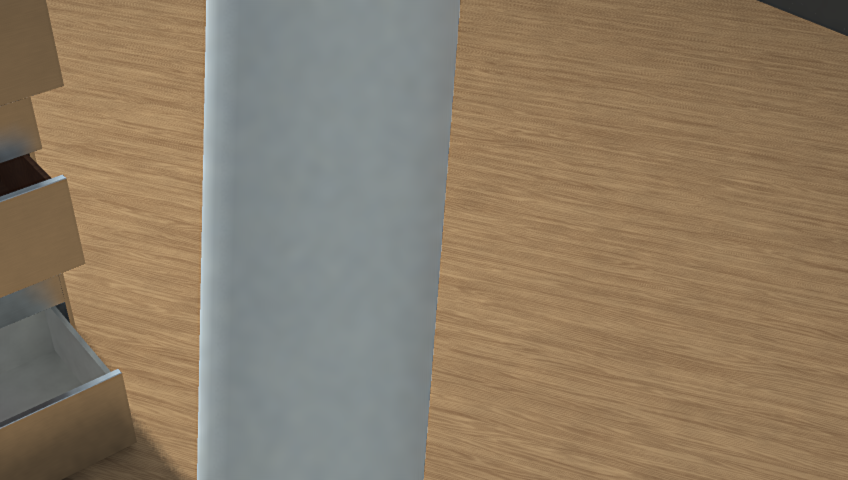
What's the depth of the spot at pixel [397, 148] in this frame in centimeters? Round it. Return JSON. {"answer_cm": 24}
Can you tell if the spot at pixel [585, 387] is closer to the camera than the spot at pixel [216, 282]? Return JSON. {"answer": false}
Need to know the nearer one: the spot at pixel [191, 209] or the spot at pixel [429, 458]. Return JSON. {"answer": "spot at pixel [429, 458]"}
